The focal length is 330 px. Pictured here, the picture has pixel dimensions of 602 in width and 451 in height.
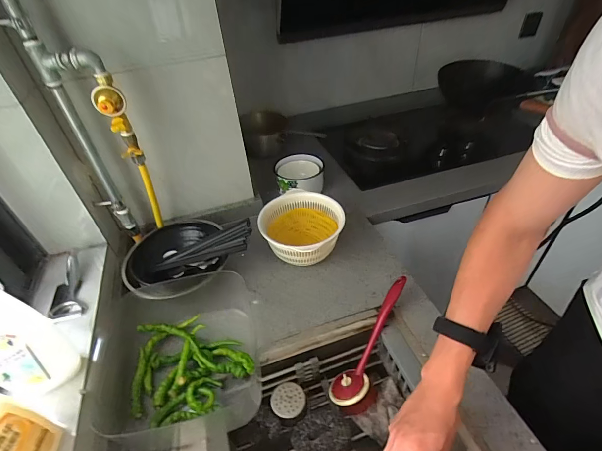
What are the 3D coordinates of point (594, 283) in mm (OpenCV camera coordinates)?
(433, 86, 492)

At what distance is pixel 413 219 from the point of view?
3.183ft

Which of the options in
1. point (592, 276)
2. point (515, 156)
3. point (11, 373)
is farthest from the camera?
point (515, 156)

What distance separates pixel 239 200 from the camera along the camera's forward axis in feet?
2.972

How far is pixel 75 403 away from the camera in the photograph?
1.696 feet

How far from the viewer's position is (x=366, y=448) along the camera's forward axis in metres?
0.573

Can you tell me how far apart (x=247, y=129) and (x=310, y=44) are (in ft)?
1.280

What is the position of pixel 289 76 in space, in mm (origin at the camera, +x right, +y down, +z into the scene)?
(-46, -590, 1323)

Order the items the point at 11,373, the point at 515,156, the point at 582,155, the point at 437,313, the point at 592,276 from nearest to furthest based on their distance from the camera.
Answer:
the point at 582,155
the point at 11,373
the point at 592,276
the point at 437,313
the point at 515,156

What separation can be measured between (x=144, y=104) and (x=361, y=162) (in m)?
0.683

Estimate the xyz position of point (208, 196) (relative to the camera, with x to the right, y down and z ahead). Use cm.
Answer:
(-24.3, -7.6, 87.6)

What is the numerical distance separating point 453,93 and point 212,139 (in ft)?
3.460

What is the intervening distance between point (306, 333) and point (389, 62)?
1.170 metres

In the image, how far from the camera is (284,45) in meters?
1.162

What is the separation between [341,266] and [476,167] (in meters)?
0.605

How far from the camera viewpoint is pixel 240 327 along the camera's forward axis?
65.1cm

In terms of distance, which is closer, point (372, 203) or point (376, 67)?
point (372, 203)

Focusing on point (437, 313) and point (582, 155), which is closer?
point (582, 155)

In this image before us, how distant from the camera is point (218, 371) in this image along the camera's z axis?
1.904ft

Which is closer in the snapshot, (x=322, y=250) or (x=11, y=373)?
(x=11, y=373)

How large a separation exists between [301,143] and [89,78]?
0.666 metres

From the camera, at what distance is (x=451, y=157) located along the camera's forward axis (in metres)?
1.113

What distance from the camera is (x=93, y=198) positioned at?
706mm
